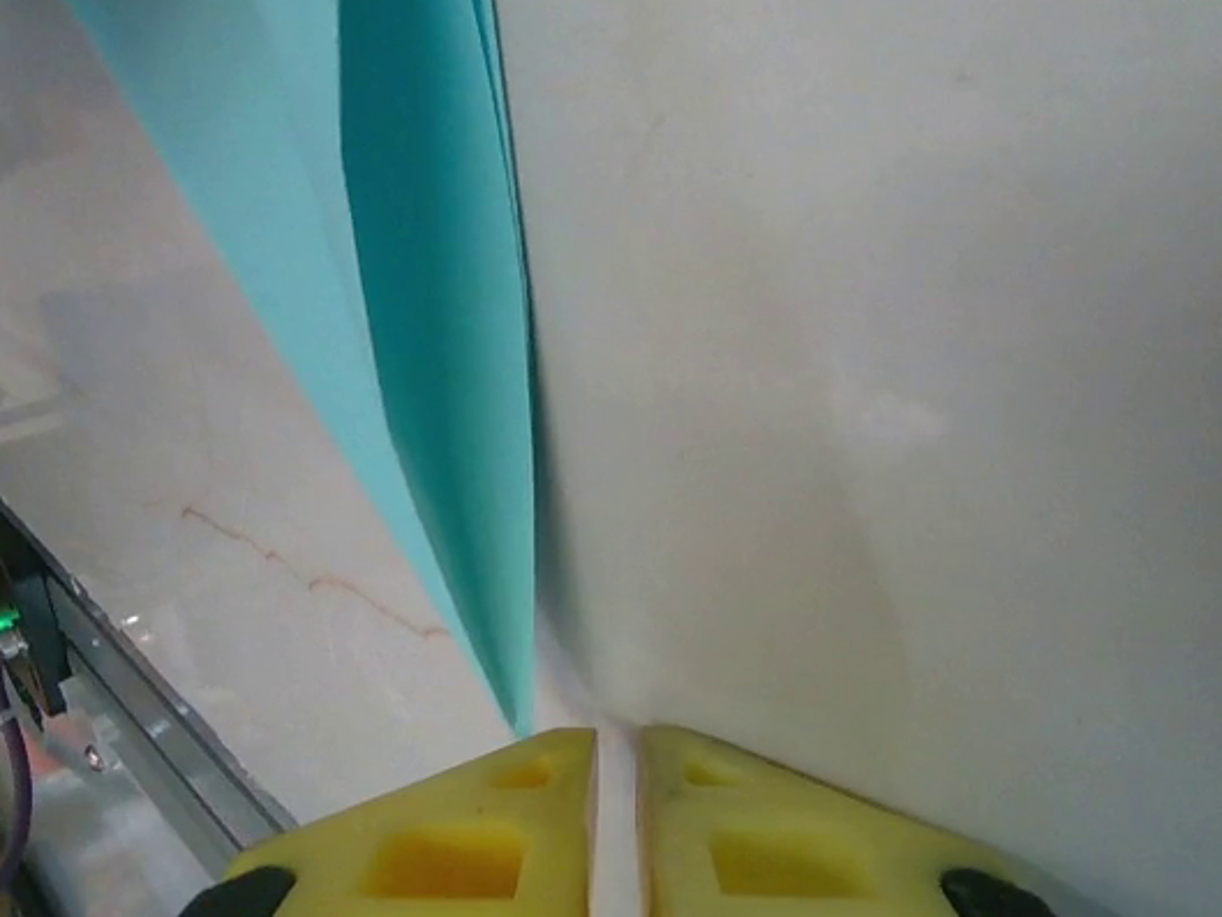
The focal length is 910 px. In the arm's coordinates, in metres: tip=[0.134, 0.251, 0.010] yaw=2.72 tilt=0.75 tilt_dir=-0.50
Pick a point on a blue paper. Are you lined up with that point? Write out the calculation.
Blue paper: pixel (299, 42)
Spot straight below the gripper: (643, 751)
Error right in the picture ≈ -0.051 m
Error up in the picture ≈ 0.069 m
Picture right, in the arm's axes = (cos(yaw), sin(yaw)) = (cos(2.72), sin(2.72)) = (-0.912, 0.409)
Picture up, in the arm's axes = (-sin(yaw), cos(yaw)) = (-0.409, -0.912)
Move = error right × picture right + error up × picture up = -0.051 × (-0.912, 0.409) + 0.069 × (-0.409, -0.912) = (0.018, -0.084) m
Goal = tip + move = (0.134, 0.251) + (0.018, -0.084) = (0.152, 0.167) m
Length of the move = √(0.018² + (-0.084)²) = 0.086 m
Lined up (within 0.02 m)? 0.086 ≥ 0.02, so no
